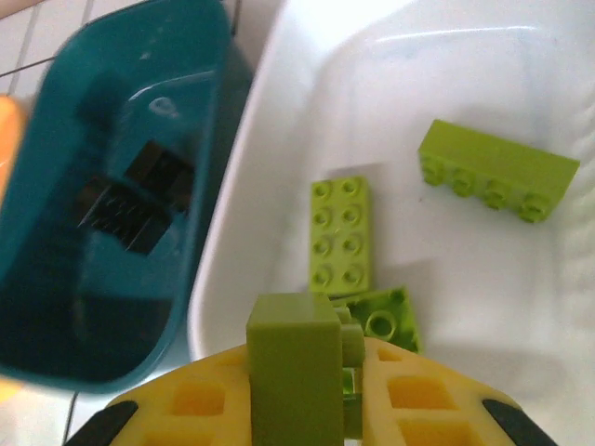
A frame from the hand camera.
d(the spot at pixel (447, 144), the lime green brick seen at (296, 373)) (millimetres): 147
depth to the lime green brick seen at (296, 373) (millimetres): 62
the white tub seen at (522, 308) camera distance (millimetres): 169
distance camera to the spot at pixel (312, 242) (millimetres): 197
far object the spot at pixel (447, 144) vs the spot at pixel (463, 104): spot at pixel (463, 104)
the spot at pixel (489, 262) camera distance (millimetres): 180
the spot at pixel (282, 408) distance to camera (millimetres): 63
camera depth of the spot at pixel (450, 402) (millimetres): 61
